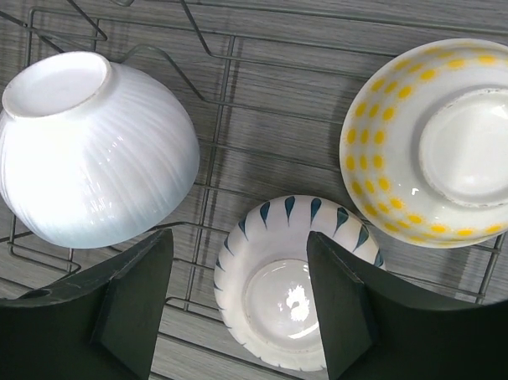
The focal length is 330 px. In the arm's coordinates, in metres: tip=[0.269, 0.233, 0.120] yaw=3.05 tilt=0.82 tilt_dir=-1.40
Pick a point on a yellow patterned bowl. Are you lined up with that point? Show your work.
Yellow patterned bowl: at (426, 140)
Going straight down, the gripper lands at: (255, 227)
Error right in the picture ≈ 0.082 m
Error up in the picture ≈ 0.047 m
Picture right, in the arm's axes = (cos(yaw), sin(yaw)) = (cos(3.05), sin(3.05)) = (-0.996, 0.091)
Picture up, in the arm's axes = (-sin(yaw), cos(yaw)) = (-0.091, -0.996)
Move = error right * picture right + error up * picture up = 0.082 * (-0.996, 0.091) + 0.047 * (-0.091, -0.996) = (-0.086, -0.039) m
Goal = tip + move = (0.269, 0.233) + (-0.086, -0.039) = (0.183, 0.194) m
Length of the move = sqrt((-0.086)^2 + (-0.039)^2) = 0.094 m
Lined up (within 0.02 m)? 0.094 >= 0.02, so no
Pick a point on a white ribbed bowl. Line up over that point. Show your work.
White ribbed bowl: at (95, 144)
Going straight down, the gripper lands at: (255, 227)
Error right in the picture ≈ -0.069 m
Error up in the picture ≈ 0.043 m
Picture right, in the arm's axes = (cos(yaw), sin(yaw)) = (cos(3.05), sin(3.05)) = (-0.996, 0.091)
Picture up, in the arm's axes = (-sin(yaw), cos(yaw)) = (-0.091, -0.996)
Move = error right * picture right + error up * picture up = -0.069 * (-0.996, 0.091) + 0.043 * (-0.091, -0.996) = (0.065, -0.049) m
Goal = tip + move = (0.269, 0.233) + (0.065, -0.049) = (0.334, 0.184) m
Length of the move = sqrt(0.065^2 + (-0.049)^2) = 0.081 m
Lined up before the move (within 0.02 m)? 0.081 >= 0.02, so no
